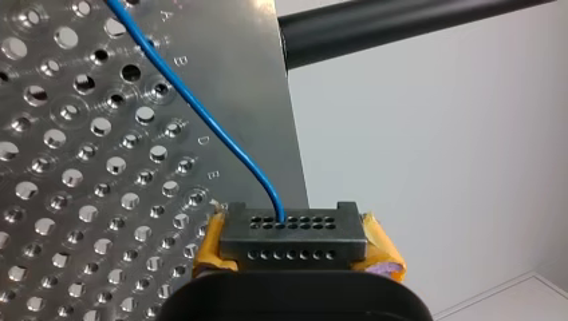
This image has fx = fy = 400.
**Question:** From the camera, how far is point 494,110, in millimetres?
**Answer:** 1132 mm.

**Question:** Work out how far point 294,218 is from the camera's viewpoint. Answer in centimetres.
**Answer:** 12.2 cm.

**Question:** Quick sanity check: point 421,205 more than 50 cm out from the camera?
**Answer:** Yes.

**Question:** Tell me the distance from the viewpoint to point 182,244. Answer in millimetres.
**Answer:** 221 mm.

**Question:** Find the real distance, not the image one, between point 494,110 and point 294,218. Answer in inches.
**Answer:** 46.5 in.

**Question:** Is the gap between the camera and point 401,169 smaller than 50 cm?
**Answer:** No.

